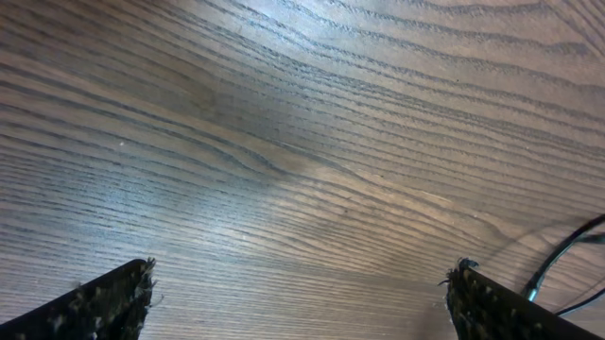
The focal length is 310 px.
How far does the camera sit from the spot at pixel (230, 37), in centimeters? 12.8 cm
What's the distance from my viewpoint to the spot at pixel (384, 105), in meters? 0.163 m
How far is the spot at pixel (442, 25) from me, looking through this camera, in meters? 0.151 m
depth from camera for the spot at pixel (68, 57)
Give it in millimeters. 116 mm
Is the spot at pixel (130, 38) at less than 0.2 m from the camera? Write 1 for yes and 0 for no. 1
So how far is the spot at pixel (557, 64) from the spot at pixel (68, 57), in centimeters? 25.1 cm
